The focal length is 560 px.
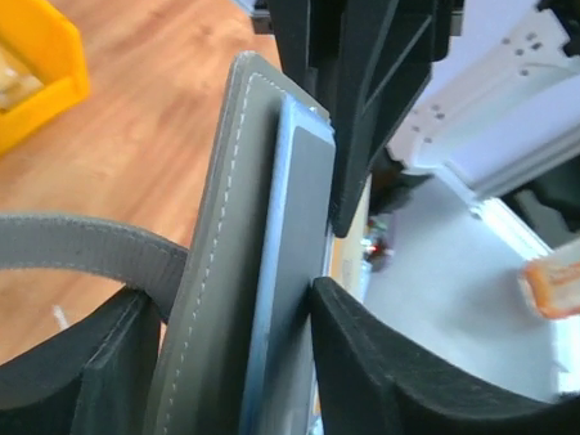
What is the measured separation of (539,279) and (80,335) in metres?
0.946

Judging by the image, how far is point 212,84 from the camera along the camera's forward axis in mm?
699

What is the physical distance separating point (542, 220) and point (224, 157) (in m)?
2.748

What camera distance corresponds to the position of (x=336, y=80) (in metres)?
0.164

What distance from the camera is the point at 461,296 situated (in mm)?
831

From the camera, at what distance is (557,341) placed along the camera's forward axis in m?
0.946

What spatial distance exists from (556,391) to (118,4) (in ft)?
2.720

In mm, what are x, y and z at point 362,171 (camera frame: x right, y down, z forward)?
(22, -14, 178)

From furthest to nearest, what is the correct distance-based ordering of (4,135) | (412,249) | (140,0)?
(412,249), (140,0), (4,135)

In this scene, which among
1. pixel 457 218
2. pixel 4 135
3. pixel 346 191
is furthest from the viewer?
pixel 457 218

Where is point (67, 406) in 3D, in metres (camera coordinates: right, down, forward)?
(-0.024, 0.021, 0.059)

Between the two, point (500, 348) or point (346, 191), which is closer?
point (346, 191)

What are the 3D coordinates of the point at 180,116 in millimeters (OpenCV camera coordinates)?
(-128, -118, 637)

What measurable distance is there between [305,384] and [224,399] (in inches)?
1.55

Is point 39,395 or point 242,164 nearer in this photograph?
point 39,395

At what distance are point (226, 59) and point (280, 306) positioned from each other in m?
0.665

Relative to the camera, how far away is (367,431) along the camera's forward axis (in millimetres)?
73

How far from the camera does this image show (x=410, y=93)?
19.9 centimetres

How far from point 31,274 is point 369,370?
42.7 centimetres

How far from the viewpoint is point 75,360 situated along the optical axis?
0.081 meters

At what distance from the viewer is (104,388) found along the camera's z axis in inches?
2.99

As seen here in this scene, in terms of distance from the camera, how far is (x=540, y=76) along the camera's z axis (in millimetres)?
494

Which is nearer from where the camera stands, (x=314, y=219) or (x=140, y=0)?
(x=314, y=219)
